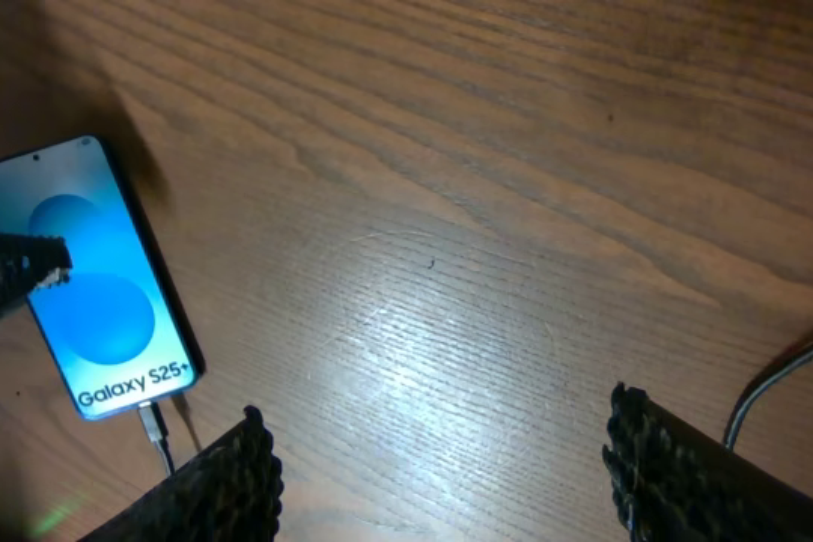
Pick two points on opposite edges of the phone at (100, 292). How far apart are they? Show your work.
Physical span ≈ 15.6 cm
Edge pixels: (36, 150), (150, 400)
Apparent span = √((150 − 36)² + (400 − 150)²) = 275 px
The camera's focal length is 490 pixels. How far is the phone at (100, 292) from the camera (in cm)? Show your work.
Depth = focal length × physical span / apparent span = 490 × 15.6 / 275 = 27.8 cm
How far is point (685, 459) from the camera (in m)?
0.070
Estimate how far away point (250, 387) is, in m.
0.291
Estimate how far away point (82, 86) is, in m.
0.273
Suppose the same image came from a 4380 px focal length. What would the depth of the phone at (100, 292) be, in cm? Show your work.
Depth = focal length × physical span / apparent span = 4380 × 15.6 / 275 = 248.5 cm
